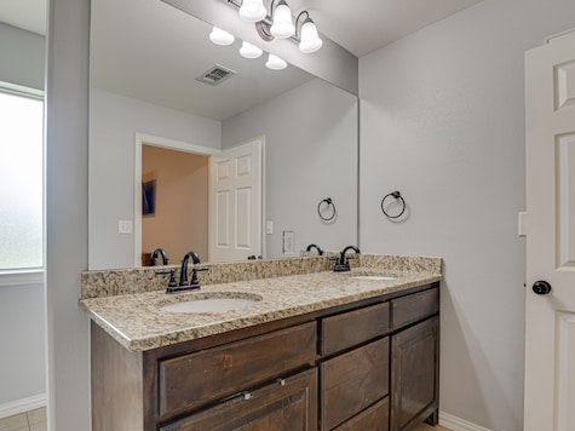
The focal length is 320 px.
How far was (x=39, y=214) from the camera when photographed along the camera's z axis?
2.03 metres

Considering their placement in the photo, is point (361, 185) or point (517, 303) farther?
point (361, 185)

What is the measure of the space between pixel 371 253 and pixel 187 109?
1.50 meters

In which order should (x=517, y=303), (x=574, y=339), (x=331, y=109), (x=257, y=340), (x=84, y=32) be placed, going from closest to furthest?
1. (x=257, y=340)
2. (x=84, y=32)
3. (x=574, y=339)
4. (x=517, y=303)
5. (x=331, y=109)

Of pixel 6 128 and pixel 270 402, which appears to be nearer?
pixel 270 402

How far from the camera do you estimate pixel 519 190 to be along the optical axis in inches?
68.8

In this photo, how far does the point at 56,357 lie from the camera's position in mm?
1060

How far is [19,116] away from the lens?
198 centimetres

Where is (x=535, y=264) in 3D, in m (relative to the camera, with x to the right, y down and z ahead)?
(1.12, 0.23, 1.56)

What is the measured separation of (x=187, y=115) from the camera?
5.10ft

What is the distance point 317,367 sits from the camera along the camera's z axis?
1.17 meters

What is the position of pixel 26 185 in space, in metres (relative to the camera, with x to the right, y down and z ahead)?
(-1.72, -0.19, 1.98)

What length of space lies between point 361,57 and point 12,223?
8.58ft

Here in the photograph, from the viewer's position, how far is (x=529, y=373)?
1.56 m

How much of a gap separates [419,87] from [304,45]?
776 mm

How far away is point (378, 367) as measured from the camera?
4.74 feet

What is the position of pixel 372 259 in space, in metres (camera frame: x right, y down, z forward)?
(0.57, 0.31, 2.25)

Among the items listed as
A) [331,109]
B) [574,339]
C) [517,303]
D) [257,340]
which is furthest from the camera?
[331,109]

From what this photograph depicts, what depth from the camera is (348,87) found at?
2.33 m

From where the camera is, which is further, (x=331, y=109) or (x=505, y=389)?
(x=331, y=109)

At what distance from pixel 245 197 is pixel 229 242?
0.28 metres

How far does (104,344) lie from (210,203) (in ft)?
2.71

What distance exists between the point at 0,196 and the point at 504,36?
3.05 meters
